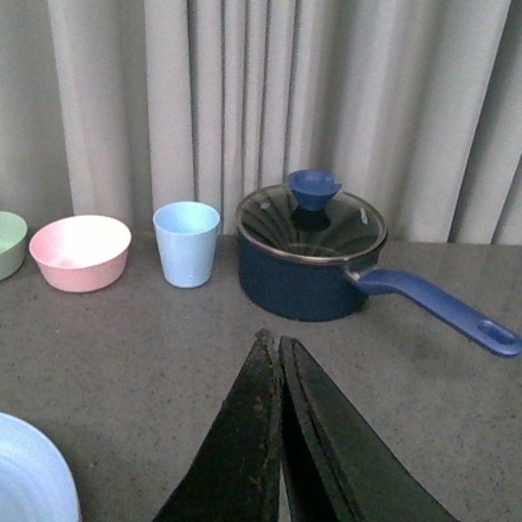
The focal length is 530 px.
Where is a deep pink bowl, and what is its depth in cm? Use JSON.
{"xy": [79, 253], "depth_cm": 66.7}
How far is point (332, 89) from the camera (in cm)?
65.0
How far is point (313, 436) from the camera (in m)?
0.072
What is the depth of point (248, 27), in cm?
58.0
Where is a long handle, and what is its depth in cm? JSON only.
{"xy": [490, 334], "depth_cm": 42.4}
